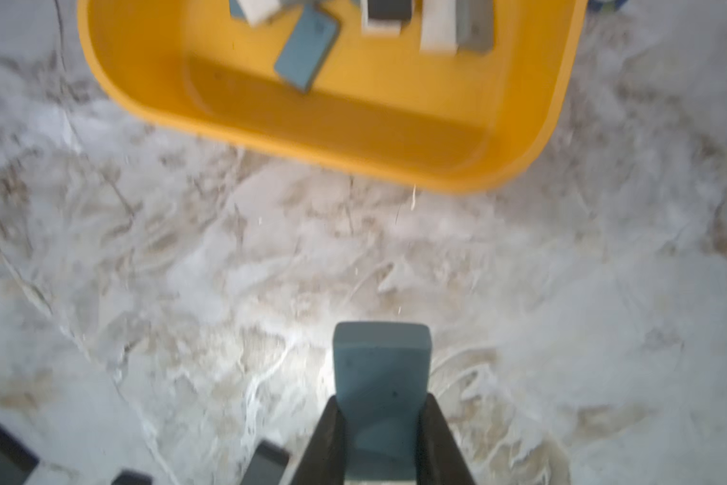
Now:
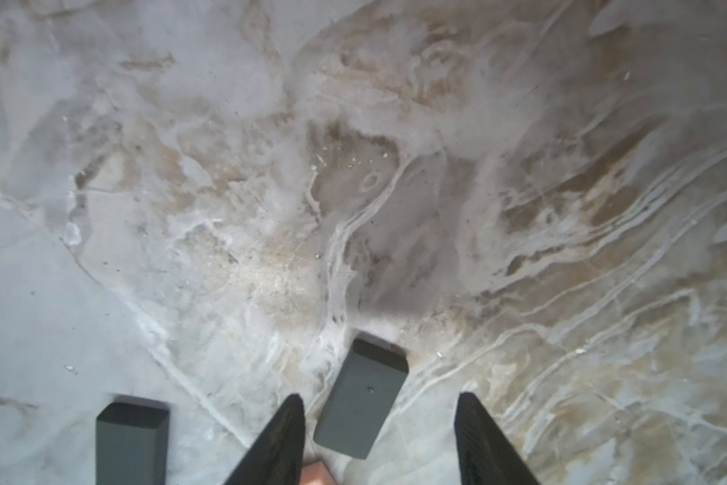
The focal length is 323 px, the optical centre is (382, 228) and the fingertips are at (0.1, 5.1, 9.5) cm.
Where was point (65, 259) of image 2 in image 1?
[111, 388]
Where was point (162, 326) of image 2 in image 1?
[155, 429]
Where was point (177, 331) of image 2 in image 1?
[163, 432]
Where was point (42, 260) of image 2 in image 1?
[100, 388]
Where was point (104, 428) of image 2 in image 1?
out of view
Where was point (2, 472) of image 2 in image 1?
out of view
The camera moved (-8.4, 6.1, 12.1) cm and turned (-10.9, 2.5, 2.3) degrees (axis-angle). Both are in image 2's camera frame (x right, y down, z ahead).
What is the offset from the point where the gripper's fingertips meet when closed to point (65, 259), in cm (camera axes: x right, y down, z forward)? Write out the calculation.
Same point in image 1: (111, 388)
Lens distortion: small, but non-square pixels can throw off triangulation
Depth by eye ≈ 12.4 cm
Right of the camera = (x − centre x) × depth ÷ focal length = (65 − 382) × 12.4 ÷ 323 = -12.2 cm
Down from the camera = (y − centre y) × depth ÷ focal length = (259 − 228) × 12.4 ÷ 323 = 1.2 cm
From the fingertips = (right, down, depth) − fingertips = (-12.2, 1.2, 12.4) − (0.1, 5.1, 9.5) = (-12.3, -3.9, 2.9) cm
If I closed now, would that point be between the fingertips? no
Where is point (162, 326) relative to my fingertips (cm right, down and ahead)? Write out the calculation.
Same point in image 1: (155, 429)
Lens distortion: small, but non-square pixels can throw off triangulation
Depth by eye ≈ 13.1 cm
Right of the camera ≈ -8.9 cm
Down from the camera ≈ 3.7 cm
From the fingertips = (right, down, depth) − fingertips = (-8.9, 3.7, 13.1) − (0.1, 5.1, 9.5) = (-9.0, -1.4, 3.6) cm
If I closed now, would that point be between the fingertips? no
